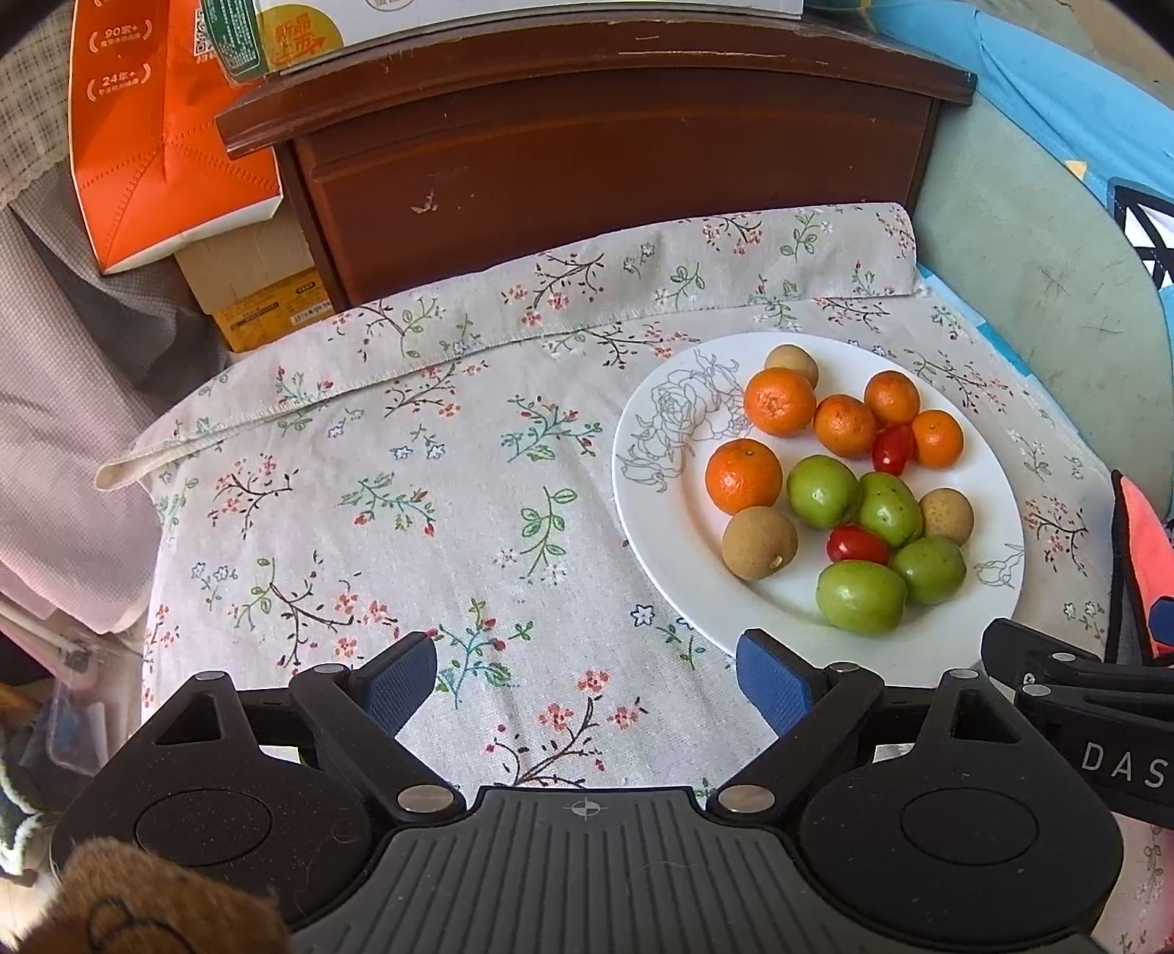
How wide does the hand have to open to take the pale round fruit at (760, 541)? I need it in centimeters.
2.9 cm.
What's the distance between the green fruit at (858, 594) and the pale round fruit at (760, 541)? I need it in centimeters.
4.2 cm.
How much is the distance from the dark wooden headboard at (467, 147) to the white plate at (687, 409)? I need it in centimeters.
18.6 cm.
